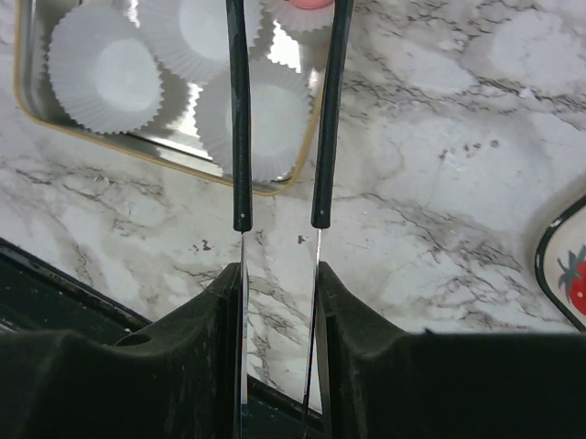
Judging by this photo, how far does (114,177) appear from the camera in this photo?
0.938 ft

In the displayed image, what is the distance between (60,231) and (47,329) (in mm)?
104

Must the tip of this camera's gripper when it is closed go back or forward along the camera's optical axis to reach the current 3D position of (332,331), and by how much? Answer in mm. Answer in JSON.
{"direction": "back", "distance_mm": 72}

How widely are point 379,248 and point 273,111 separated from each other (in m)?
0.131

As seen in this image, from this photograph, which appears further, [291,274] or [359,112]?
[291,274]

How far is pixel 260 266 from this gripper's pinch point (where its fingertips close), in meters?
0.149

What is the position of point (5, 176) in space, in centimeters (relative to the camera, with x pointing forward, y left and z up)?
(29.5, 24.2, 3.8)

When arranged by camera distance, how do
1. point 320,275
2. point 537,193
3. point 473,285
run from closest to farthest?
point 320,275
point 537,193
point 473,285

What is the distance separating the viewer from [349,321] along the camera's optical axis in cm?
8.2

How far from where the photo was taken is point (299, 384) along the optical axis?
32.5 cm

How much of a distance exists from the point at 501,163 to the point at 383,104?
0.311 feet

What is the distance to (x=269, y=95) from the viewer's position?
24.3 cm

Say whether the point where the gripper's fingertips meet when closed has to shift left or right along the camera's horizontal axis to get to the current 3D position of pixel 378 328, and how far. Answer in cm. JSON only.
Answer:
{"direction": "right", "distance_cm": 2.3}

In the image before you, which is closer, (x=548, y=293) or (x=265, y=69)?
(x=265, y=69)

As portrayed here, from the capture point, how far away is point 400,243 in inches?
10.97

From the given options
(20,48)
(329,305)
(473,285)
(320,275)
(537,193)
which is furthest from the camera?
(473,285)

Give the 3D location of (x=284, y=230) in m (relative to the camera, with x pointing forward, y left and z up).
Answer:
(0.285, 0.009, -0.006)

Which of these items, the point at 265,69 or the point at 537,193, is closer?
the point at 265,69

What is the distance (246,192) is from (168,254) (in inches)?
8.06

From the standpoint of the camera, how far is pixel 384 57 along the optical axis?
0.242 m

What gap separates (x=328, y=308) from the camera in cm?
9.2

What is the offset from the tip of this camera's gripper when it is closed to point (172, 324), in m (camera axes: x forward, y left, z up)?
(-0.067, 0.023, -0.004)

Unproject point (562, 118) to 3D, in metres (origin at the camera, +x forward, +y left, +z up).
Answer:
(0.242, -0.182, 0.071)

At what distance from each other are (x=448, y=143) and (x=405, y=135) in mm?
31

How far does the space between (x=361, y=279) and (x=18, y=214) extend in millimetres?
295

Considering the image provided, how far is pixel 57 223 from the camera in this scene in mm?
302

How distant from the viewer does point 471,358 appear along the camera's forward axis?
1.25 inches
